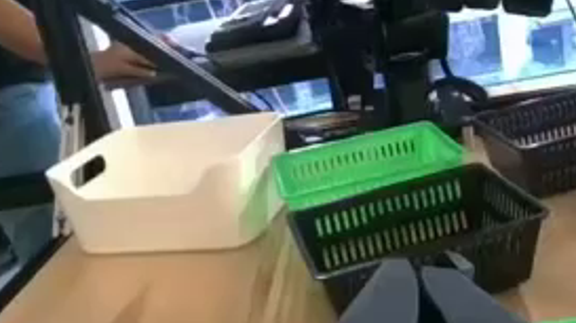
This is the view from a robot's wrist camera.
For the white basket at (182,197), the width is 18.8 centimetres.
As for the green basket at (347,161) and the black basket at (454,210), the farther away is the green basket.
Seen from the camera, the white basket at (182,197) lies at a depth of 57.8 centimetres.
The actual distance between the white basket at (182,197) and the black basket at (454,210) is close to 22.7 centimetres.
